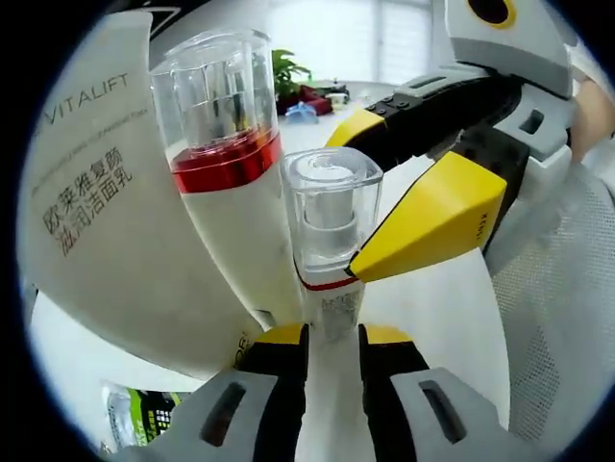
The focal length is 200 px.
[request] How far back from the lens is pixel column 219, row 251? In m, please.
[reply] 0.069 metres.
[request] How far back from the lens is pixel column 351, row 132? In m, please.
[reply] 0.077 metres.
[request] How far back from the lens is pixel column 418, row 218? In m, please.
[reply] 0.048 metres.
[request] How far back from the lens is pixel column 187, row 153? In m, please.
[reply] 0.046 metres.
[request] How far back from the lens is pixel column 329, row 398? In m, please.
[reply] 0.102 metres.
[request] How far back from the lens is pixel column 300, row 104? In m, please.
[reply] 0.569 metres.
